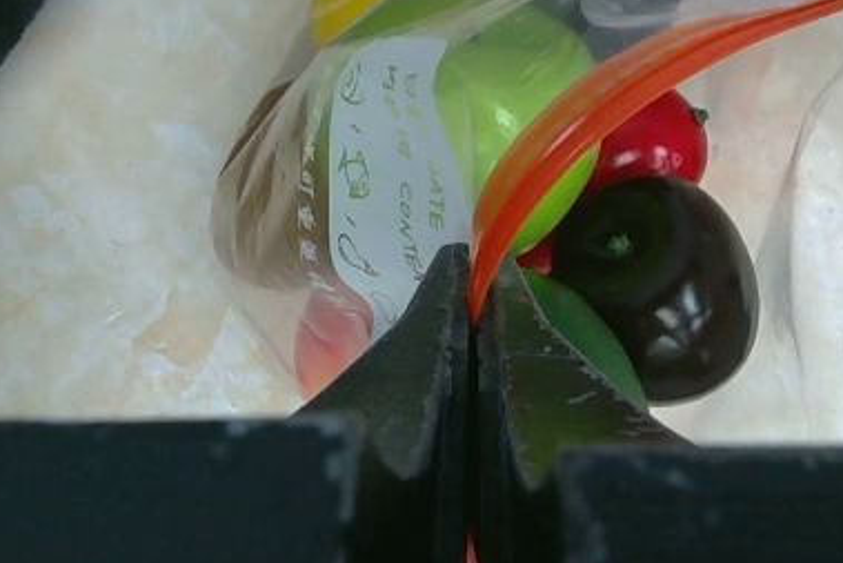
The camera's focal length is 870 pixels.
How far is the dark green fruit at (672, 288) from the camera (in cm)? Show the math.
Real size ≈ 6.3 cm
Opposite edges: (598, 194), (738, 370)
Size in the image = √((738 − 598)² + (370 − 194)²) = 225 px
Depth = focal length × real size ÷ size in the image = 870 × 6.3 ÷ 225 = 24.4 cm
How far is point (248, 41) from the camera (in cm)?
35.0
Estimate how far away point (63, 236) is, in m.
0.348
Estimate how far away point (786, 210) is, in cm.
36.2
